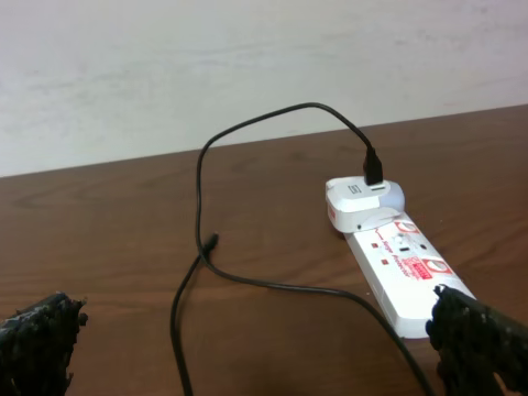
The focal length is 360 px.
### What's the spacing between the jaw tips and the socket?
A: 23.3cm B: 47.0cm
A

